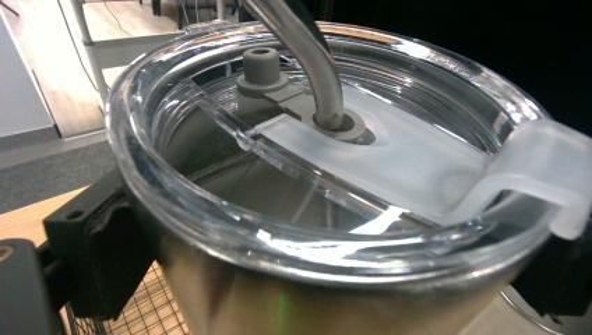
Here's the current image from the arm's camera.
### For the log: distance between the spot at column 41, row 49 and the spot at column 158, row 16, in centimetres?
91.2 centimetres.

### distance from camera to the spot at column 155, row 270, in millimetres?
323 millimetres.

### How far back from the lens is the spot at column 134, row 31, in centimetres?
217.2 centimetres.

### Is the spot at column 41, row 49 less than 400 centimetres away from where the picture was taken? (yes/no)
Yes.

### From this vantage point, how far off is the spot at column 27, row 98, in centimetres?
134.7 centimetres.

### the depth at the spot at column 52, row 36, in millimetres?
2472 millimetres.

